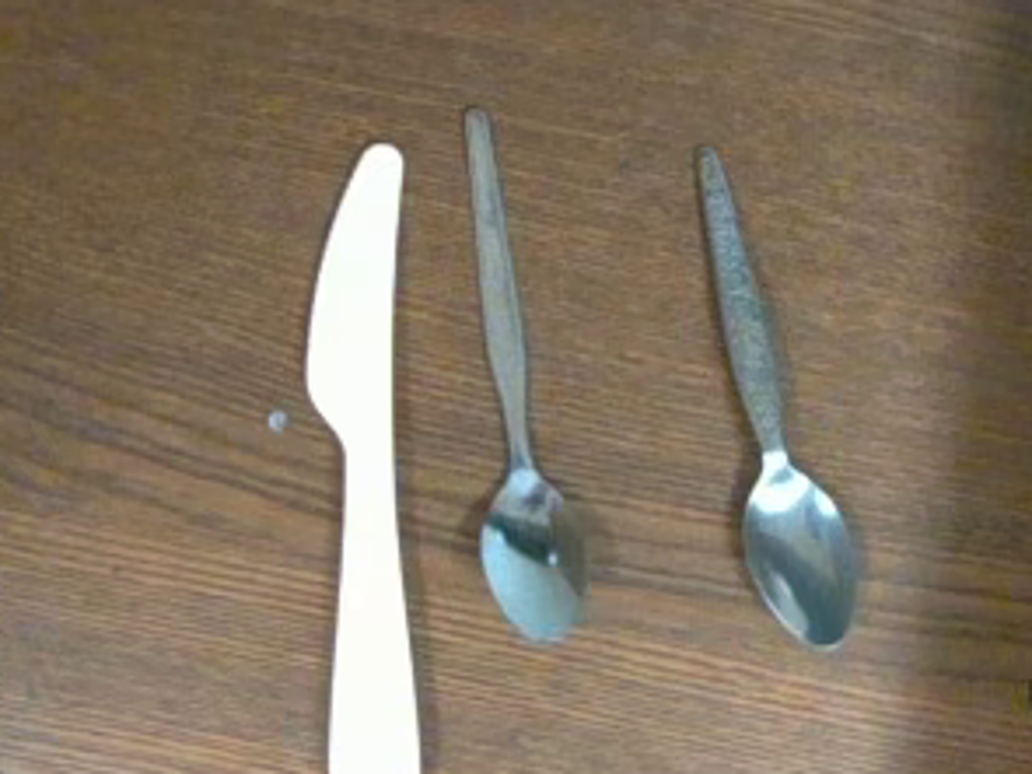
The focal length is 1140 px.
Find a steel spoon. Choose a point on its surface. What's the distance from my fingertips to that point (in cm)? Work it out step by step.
Where the fingertips would meet: pixel (500, 651), depth ≈ 9.5 cm
Steel spoon: pixel (533, 541), depth ≈ 29.6 cm
Forward = object depth - fingertip depth = 29.6 - 9.5 = 20.1 cm
Right of the fingertips ≈ 0.7 cm
Down from the fingertips ≈ 4.2 cm
Total distance = √(forward² + right² + down²) = √(20.1² + 0.7² + 4.2²) = 20.5 cm
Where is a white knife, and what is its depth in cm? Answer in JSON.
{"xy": [355, 292], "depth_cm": 30.7}
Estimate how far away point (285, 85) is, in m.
0.318
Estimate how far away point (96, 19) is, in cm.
31.9
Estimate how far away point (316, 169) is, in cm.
31.4
